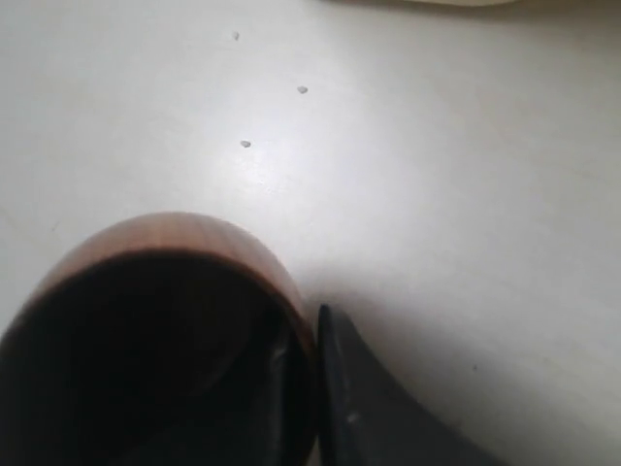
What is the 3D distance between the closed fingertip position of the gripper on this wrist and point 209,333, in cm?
3.9

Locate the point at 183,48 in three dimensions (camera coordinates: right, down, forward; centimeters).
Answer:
(-6.9, -9.0, 26.5)

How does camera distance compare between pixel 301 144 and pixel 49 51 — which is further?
pixel 49 51

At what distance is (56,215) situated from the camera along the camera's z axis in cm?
28.5

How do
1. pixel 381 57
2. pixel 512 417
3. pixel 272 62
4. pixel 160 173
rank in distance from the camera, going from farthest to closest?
pixel 160 173, pixel 272 62, pixel 381 57, pixel 512 417

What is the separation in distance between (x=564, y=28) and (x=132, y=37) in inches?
9.35

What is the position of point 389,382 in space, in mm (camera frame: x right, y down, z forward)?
(14, 29, 83)

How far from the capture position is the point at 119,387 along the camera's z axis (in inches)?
5.31

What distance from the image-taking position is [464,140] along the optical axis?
0.554 ft

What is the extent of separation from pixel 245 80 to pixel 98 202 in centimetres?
11.0

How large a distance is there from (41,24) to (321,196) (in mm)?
296

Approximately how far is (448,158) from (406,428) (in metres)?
0.119

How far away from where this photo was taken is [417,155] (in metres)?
0.176

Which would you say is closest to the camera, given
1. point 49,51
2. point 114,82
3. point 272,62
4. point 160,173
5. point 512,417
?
point 512,417

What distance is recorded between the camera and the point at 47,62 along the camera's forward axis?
1.116ft

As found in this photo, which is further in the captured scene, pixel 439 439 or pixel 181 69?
pixel 181 69

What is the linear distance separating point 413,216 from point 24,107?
0.988ft

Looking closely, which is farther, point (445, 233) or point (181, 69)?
point (181, 69)

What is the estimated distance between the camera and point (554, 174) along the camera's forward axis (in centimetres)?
15.1

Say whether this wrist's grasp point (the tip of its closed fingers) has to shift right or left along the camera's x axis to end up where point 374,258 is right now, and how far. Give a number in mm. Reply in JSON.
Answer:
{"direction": "right", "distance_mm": 24}

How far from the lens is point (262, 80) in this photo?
0.227 meters

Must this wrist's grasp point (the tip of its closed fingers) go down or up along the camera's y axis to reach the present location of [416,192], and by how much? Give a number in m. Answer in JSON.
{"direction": "up", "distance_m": 0.039}

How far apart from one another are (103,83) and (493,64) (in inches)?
9.11

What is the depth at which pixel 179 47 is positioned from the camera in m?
0.268

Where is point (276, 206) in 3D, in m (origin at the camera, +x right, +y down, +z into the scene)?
(-0.014, -0.003, 0.204)

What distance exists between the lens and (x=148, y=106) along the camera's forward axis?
0.267 meters

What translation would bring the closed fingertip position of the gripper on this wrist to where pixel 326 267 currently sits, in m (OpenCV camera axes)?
(0.007, -0.011, 0.063)
